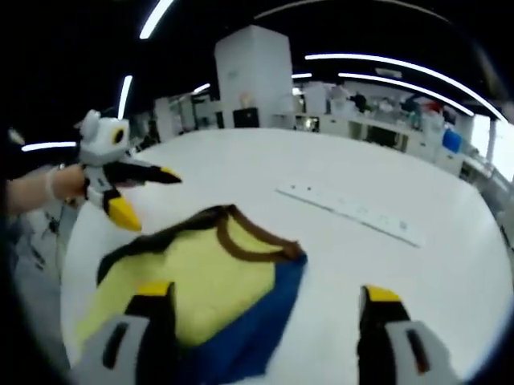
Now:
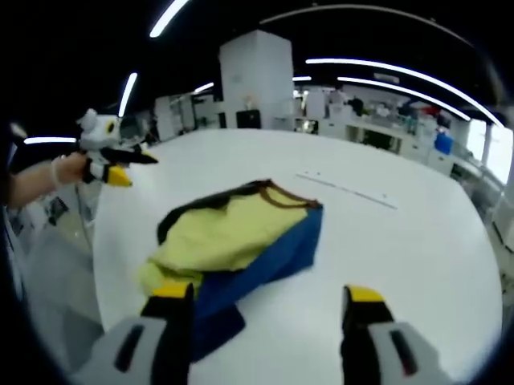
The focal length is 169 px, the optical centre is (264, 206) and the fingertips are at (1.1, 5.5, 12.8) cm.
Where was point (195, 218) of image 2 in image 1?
[127, 271]
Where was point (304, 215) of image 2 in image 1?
[272, 278]
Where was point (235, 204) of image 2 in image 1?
[174, 251]
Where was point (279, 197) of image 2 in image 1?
[243, 236]
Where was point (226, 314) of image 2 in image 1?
out of view
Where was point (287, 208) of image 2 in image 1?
[249, 261]
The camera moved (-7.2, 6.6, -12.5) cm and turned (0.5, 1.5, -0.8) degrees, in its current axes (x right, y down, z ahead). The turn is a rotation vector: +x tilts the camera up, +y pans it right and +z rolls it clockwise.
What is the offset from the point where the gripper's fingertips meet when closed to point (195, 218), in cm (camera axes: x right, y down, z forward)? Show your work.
Match in image 1: (127, 271)
Lens distortion: too large to triangulate
Depth by eye ≈ 28.0 cm
Right of the camera ≈ -12.2 cm
Down from the camera ≈ 2.1 cm
From the fingertips = (right, down, depth) - fingertips = (-12.2, 2.1, 28.0) - (1.1, 5.5, 12.8) = (-13.3, -3.4, 15.2) cm
Between the fingers? no
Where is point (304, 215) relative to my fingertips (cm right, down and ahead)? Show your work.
Match in image 1: (272, 278)
Lens distortion: small
With the camera's turn undone = (272, 278) rotated by (-0.5, -1.5, 0.8) degrees = (267, 280)
Parallax in y = 280 - 215 = 65 px
Pixels from centre = 280 - 206 = 74 px
Depth = (focal length × move down - pixels from centre × move ahead) / parallax = (169 × 6.6 - 74 × (-12.5)) / 65 = (1115.4 - (-925)) / 65 = 2040.4 / 65 = 31.4 cm
Right of the camera ≈ 7.7 cm
Down from the camera ≈ 1.7 cm
From the fingertips = (right, down, depth) - fingertips = (7.7, 1.7, 31.4) - (1.1, 5.5, 12.8) = (6.6, -3.8, 18.6) cm
Between the fingers? no
